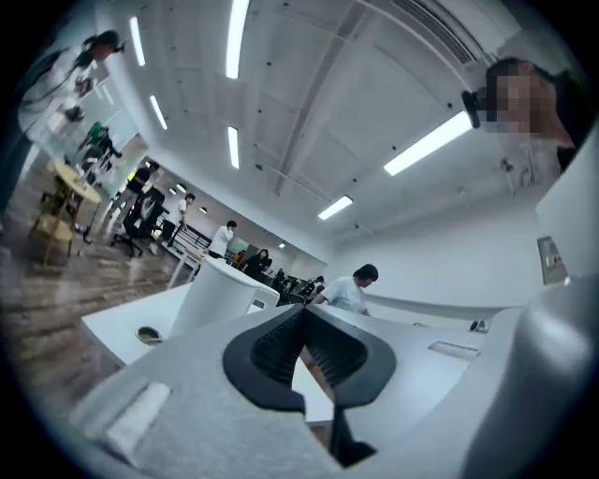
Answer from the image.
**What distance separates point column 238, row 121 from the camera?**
258 cm

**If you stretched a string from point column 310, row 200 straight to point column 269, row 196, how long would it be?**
132 cm

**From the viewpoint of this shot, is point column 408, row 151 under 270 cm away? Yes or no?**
yes

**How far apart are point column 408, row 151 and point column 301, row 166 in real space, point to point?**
222 cm

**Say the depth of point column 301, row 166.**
297 cm

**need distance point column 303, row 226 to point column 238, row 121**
340 cm

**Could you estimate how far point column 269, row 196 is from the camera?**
427 cm

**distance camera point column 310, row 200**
395 cm

